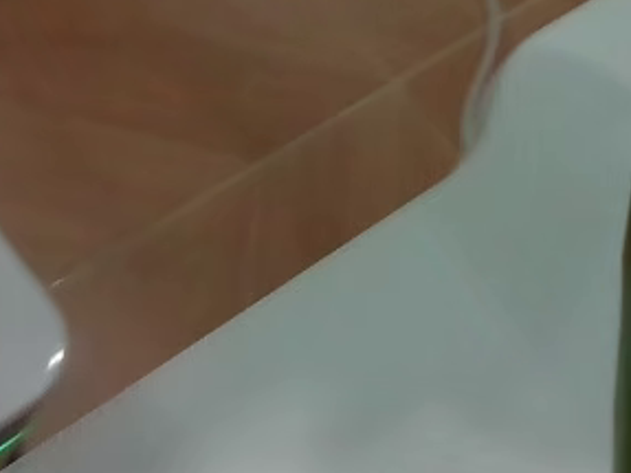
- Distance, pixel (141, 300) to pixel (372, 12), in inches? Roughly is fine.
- 17 in
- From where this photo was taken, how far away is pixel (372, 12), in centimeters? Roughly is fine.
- 146 cm
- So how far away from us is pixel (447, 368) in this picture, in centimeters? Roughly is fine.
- 36 cm
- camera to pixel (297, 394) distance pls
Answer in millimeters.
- 340 mm
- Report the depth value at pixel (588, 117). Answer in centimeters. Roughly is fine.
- 41 cm
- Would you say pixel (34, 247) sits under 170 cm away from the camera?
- yes
